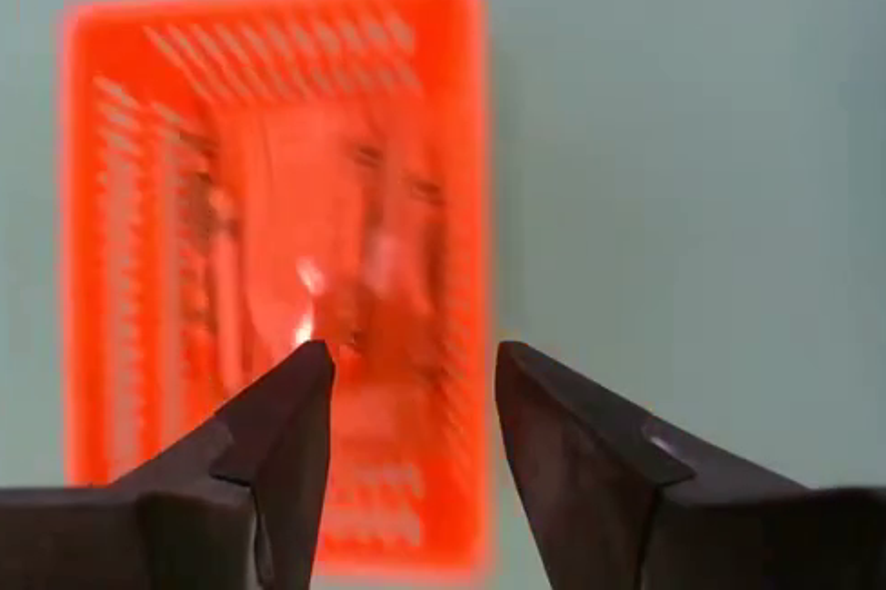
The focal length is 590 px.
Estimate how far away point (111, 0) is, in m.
0.23
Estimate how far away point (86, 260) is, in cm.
16.9
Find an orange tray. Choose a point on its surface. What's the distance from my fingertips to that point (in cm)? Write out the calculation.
Where the fingertips would meet: pixel (413, 371), depth ≈ 11.0 cm
Orange tray: pixel (307, 66), depth ≈ 19.4 cm
Forward = object depth − fingertip depth = 19.4 − 11.0 = 8.4 cm
Right of the fingertips ≈ -2.7 cm
Down from the fingertips ≈ -8.6 cm
Straight-line distance = √(forward² + right² + down²) = √(8.4² + (-2.7)² + (-8.6)²) = 12.3 cm
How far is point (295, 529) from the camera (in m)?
0.07
